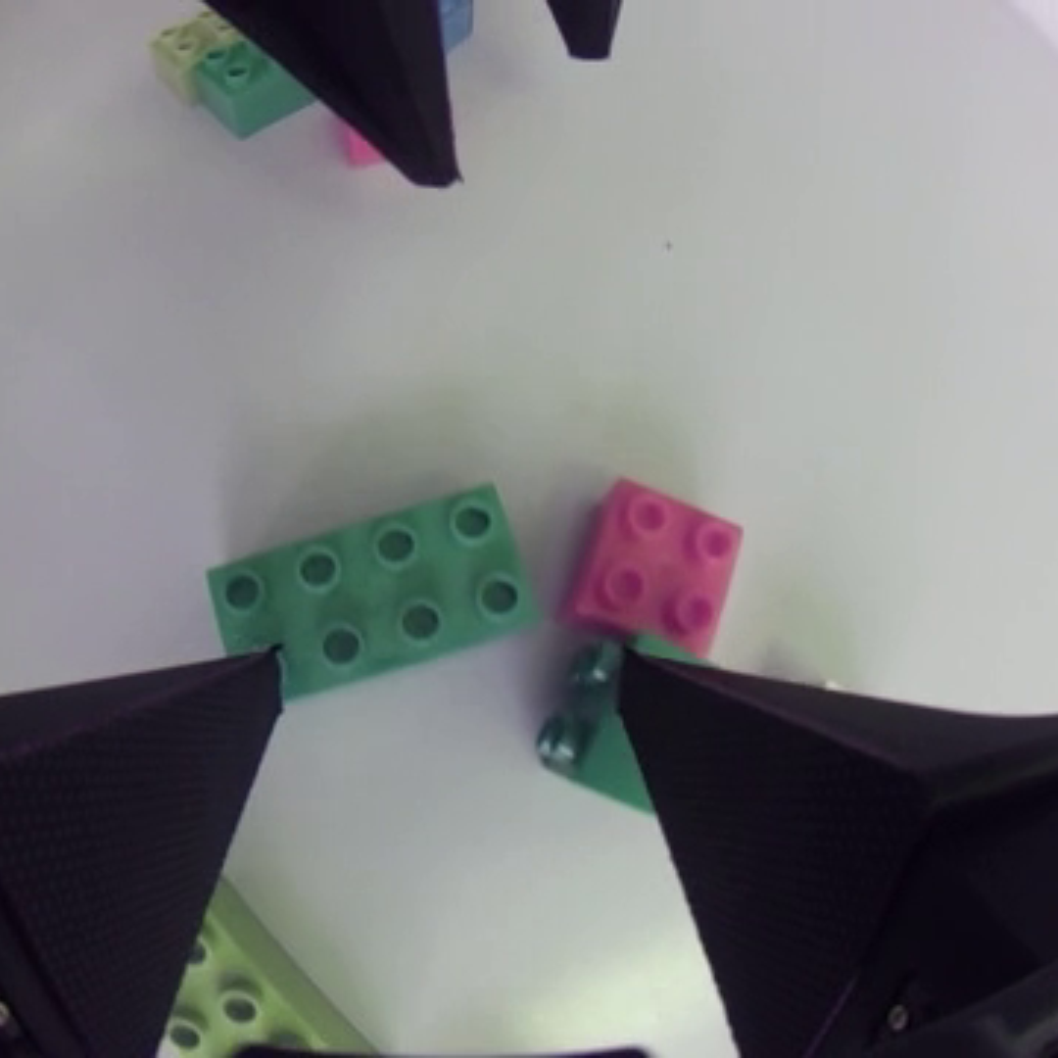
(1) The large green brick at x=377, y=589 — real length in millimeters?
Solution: 61
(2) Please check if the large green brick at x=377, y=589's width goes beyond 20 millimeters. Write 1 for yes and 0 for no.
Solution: 1
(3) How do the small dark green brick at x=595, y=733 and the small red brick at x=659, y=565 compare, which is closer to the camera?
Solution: small dark green brick
